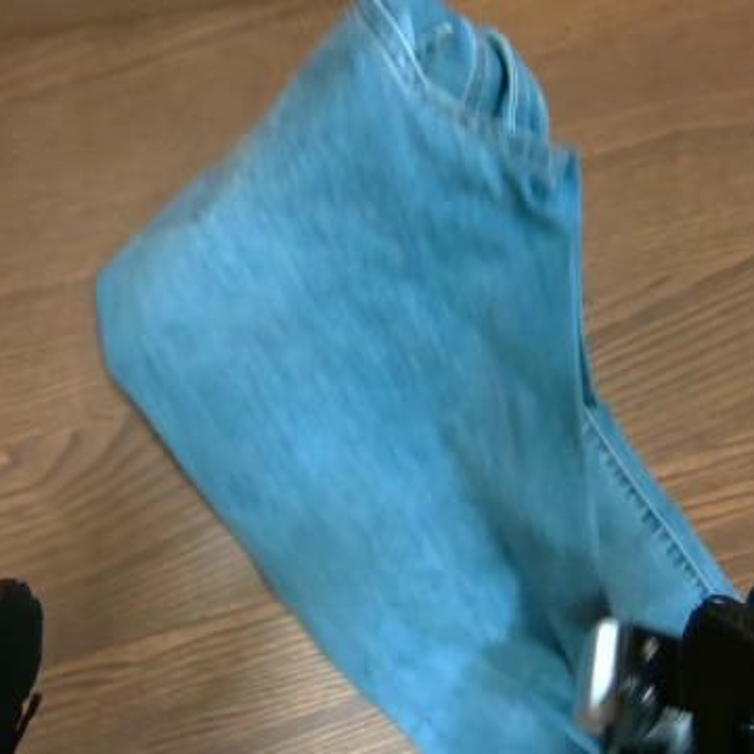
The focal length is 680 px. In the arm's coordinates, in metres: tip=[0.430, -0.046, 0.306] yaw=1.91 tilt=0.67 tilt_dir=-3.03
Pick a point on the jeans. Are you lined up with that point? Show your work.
Jeans: pixel (344, 300)
Spot straight below the gripper: (271, 536)
Error right in the image ≈ 0.038 m
Error up in the image ≈ 0.138 m
Image right, in the arm's axes = (cos(yaw), sin(yaw)) = (cos(1.91), sin(1.91)) = (-0.333, 0.943)
Image up, in the arm's axes = (-sin(yaw), cos(yaw)) = (-0.943, -0.333)
Move = error right * image right + error up * image up = 0.038 * (-0.333, 0.943) + 0.138 * (-0.943, -0.333) = (-0.143, -0.010) m
Target = tip + move = (0.430, -0.046) + (-0.143, -0.010) = (0.287, -0.056) m
Length of the move = sqrt((-0.143)^2 + (-0.010)^2) = 0.143 m
Lined up (within 0.02 m)? 0.143 >= 0.02, so no
